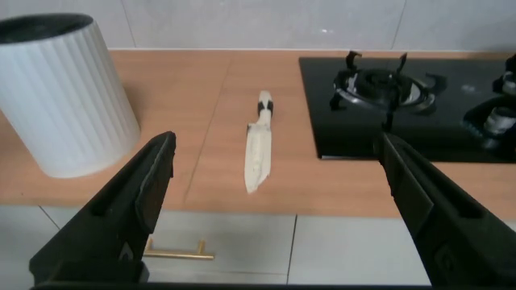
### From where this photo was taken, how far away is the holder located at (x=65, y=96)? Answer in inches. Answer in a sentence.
The camera is separated from the holder located at (x=65, y=96) by 13.5 inches.

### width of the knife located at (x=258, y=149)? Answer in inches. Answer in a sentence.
The breadth of the knife located at (x=258, y=149) is about 1.6 inches.

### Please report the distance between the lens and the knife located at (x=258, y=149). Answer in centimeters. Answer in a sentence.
Looking through the camera, the knife located at (x=258, y=149) is about 42.0 centimeters away.

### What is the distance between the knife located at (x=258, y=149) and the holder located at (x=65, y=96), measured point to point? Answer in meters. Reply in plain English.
Straight-line distance, the knife located at (x=258, y=149) to the holder located at (x=65, y=96): 0.273 meters.

